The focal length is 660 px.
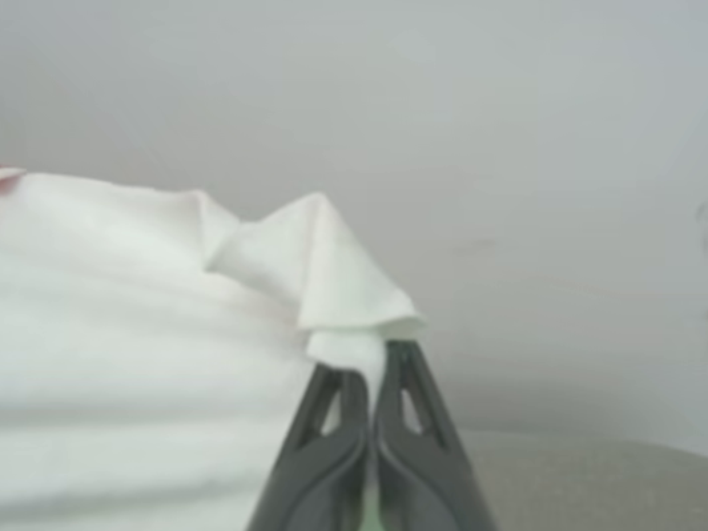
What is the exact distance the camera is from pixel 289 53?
41.8cm

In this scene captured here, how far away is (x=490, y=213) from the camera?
0.483 meters

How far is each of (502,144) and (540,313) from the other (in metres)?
0.160

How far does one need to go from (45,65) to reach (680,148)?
0.426 metres

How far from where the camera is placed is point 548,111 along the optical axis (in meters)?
0.435

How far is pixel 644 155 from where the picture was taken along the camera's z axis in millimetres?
451

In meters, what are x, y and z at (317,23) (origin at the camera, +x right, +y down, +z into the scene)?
(-0.022, -0.147, 0.406)

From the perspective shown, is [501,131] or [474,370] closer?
[501,131]

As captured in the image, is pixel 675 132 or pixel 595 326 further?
pixel 595 326

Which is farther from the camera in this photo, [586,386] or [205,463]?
[586,386]

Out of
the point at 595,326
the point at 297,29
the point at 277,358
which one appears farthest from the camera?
the point at 595,326

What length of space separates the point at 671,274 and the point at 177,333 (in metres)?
0.479

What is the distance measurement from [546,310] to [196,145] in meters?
0.305

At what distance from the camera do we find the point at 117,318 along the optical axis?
0.424 ft

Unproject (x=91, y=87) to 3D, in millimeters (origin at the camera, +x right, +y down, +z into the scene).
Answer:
(-171, -116, 432)

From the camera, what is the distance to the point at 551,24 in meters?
0.403

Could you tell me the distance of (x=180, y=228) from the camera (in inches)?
5.26

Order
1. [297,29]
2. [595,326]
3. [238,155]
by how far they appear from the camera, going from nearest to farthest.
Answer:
[297,29]
[238,155]
[595,326]

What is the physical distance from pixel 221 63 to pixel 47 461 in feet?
1.116

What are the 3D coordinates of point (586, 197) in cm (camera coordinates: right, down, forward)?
(16.9, -4.9, 47.3)

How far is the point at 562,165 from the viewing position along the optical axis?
0.458 meters

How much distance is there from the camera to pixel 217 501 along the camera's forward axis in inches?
4.84
